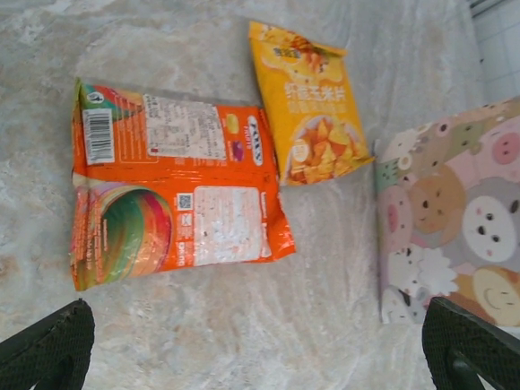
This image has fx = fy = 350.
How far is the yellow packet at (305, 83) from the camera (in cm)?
33.6
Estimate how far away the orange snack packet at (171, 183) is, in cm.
24.8
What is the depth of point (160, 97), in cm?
27.6
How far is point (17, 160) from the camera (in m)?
0.216
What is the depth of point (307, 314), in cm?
32.1
